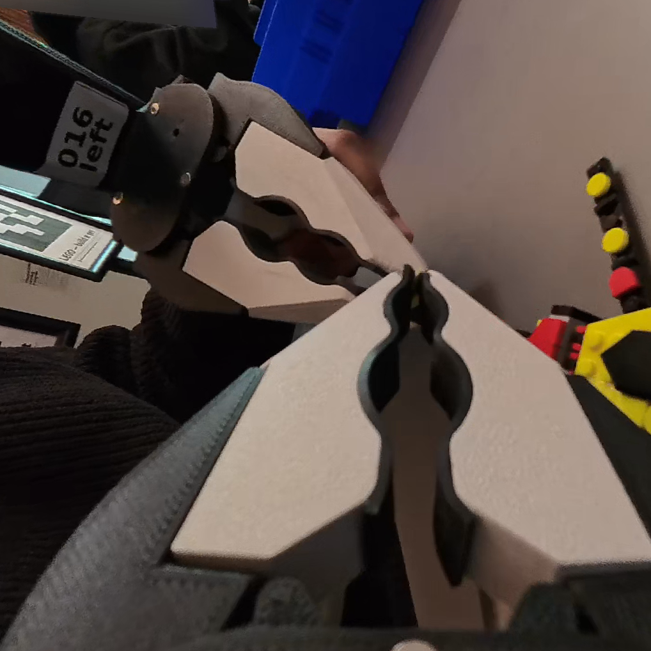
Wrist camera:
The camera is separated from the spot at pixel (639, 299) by 13.4 centimetres.
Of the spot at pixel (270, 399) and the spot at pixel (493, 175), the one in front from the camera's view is the spot at pixel (270, 399).
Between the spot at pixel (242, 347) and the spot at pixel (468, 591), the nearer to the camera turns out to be the spot at pixel (468, 591).
